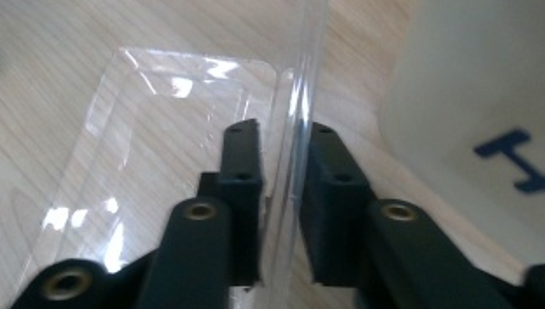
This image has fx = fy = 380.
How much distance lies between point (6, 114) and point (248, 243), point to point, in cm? 15.2 centimeters.
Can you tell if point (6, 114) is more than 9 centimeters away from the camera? Yes.
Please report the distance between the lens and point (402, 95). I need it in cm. 13.0 centimeters.
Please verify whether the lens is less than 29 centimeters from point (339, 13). Yes.
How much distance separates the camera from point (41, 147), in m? 0.158 meters.
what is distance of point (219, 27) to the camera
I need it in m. 0.179 meters.
